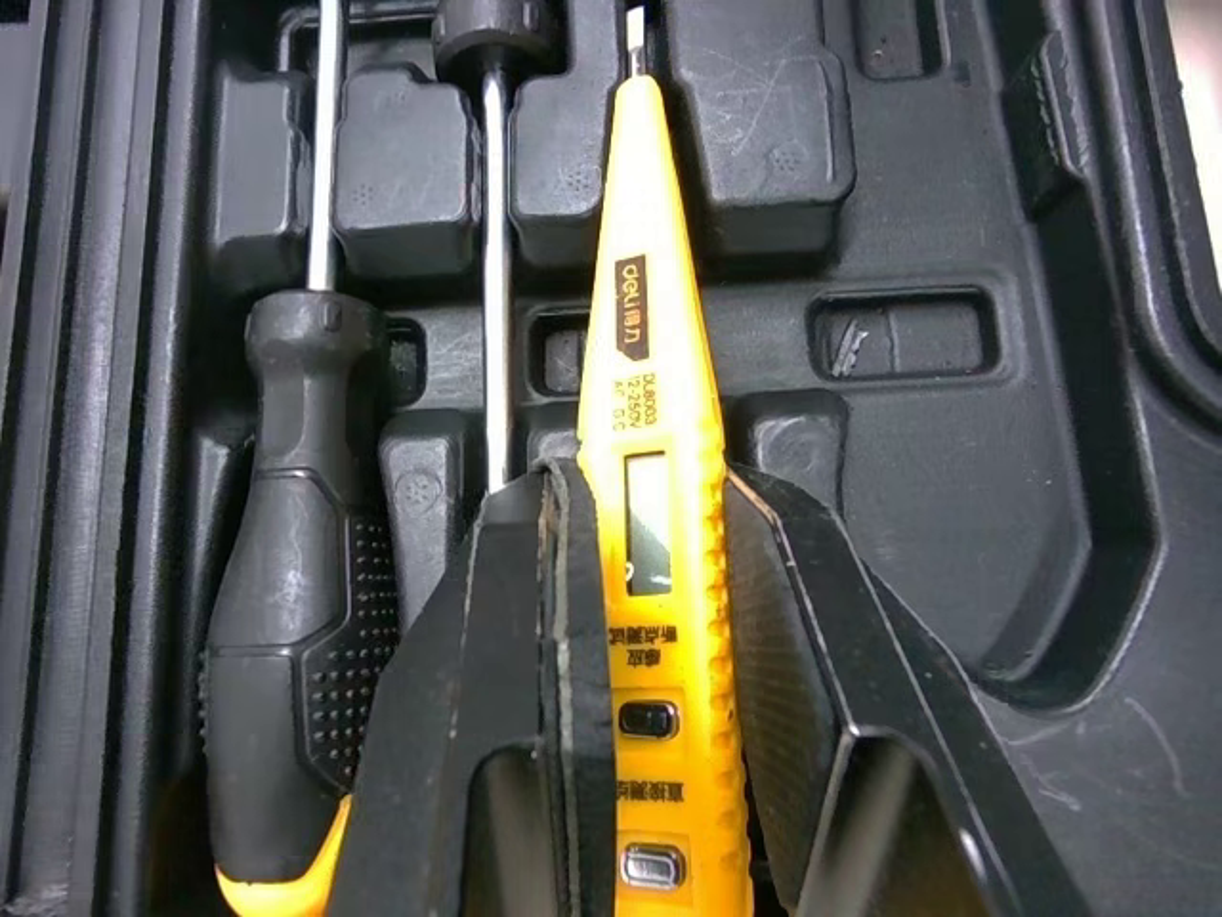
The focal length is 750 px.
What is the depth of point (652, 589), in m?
0.091
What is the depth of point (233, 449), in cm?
11.0
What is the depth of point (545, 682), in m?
0.061
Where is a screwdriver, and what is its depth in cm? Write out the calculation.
Location: (652, 459)
Edges: (581, 467), (722, 458)
Apparent span = sqrt((722 - 581)**2 + (467 - 458)**2) = 141 px
Real span ~ 1.8 cm
Depth = focal length * real span / apparent span = 750 * 1.8 / 141 = 9.6 cm
